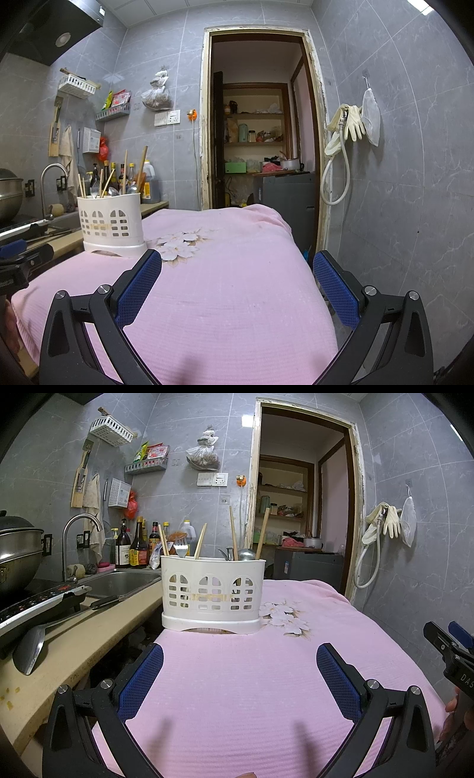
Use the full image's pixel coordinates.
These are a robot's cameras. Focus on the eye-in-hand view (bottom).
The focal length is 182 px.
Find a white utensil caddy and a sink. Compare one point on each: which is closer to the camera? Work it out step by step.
White utensil caddy: pixel (212, 594), depth ~ 29.4 cm
Sink: pixel (124, 582), depth ~ 74.8 cm
Compare the depths: 29.4 < 74.8
Closer to the camera: white utensil caddy
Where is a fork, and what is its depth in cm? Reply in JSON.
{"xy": [181, 549], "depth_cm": 33.1}
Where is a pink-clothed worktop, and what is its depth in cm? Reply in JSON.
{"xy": [266, 689], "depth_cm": 18.5}
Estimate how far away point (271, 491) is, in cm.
206.4
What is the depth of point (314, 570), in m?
1.364
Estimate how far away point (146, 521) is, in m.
0.940
